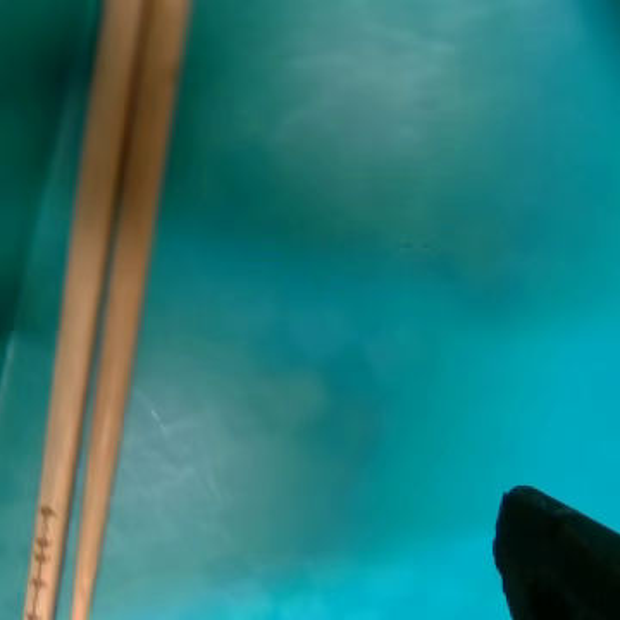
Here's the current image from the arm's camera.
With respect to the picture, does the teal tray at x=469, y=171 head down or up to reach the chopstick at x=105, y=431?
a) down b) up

a) down

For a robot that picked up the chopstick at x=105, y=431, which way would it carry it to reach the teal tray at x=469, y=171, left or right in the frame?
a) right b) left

a) right

